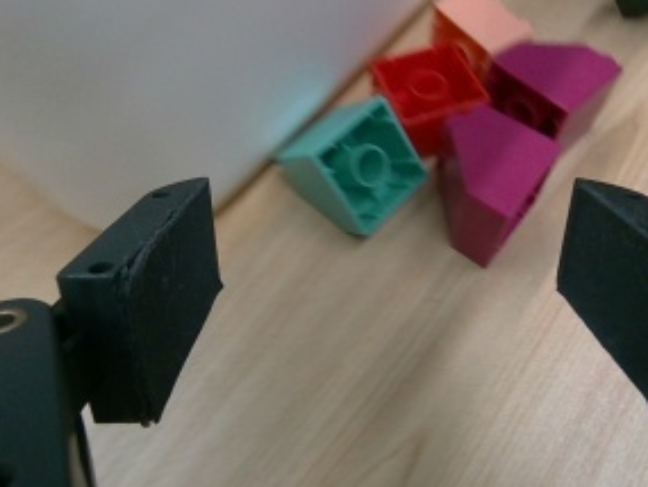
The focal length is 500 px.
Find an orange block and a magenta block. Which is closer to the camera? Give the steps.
Orange block: at (474, 23), depth ≈ 17.0 cm
Magenta block: at (499, 164), depth ≈ 13.9 cm
Comparison: 13.9 < 17.0
Closer: magenta block
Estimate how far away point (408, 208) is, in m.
0.17
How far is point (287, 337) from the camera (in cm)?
14.9
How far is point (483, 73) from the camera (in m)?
0.17
